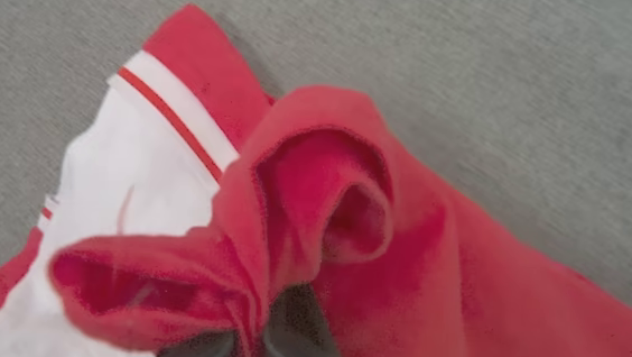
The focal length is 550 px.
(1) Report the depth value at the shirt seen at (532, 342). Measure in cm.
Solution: 17.8 cm.
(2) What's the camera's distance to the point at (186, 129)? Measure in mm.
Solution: 200 mm.
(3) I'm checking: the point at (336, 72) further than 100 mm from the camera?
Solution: Yes.
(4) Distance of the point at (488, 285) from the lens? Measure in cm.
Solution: 18.1 cm.
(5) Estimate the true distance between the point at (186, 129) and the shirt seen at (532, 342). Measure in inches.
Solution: 5.3 in.
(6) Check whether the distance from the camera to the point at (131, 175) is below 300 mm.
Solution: Yes.
